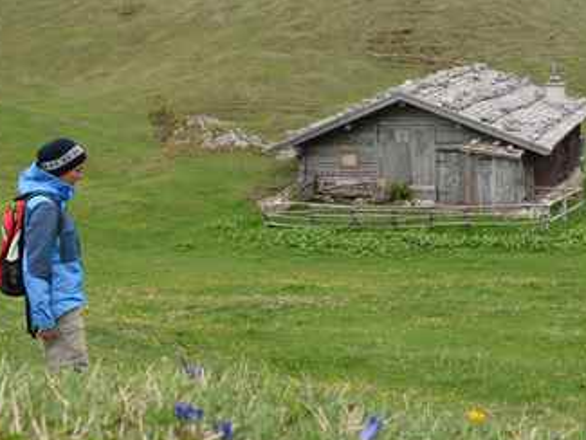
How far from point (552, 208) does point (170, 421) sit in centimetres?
3384

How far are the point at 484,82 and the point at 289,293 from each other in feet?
75.9

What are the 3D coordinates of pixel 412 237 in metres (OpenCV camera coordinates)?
(4.40, 0.63, 33.48)

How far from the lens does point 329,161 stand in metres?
40.1

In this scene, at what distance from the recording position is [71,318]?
884 centimetres

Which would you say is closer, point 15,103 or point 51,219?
point 51,219

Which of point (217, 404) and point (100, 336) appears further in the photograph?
point (100, 336)

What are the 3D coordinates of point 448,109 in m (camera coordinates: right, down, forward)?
(6.30, -4.48, 36.99)

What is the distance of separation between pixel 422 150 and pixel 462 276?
39.1 feet

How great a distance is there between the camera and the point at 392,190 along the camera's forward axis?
38.5m

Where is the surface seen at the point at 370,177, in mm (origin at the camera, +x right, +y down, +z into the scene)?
(3351, -1800, 39234)

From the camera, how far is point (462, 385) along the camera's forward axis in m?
15.6

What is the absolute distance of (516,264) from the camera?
28.4m

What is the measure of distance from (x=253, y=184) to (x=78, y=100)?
33700 mm

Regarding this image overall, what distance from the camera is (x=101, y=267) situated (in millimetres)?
30215

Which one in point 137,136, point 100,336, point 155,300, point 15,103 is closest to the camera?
point 100,336

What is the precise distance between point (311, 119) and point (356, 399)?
58672 mm

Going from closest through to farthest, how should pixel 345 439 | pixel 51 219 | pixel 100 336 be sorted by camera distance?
pixel 345 439, pixel 51 219, pixel 100 336

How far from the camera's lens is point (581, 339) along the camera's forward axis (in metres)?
18.7

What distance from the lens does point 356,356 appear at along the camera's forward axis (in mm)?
17783

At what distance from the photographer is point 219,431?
3903mm

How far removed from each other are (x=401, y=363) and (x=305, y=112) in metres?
49.7

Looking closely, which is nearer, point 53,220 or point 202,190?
point 53,220
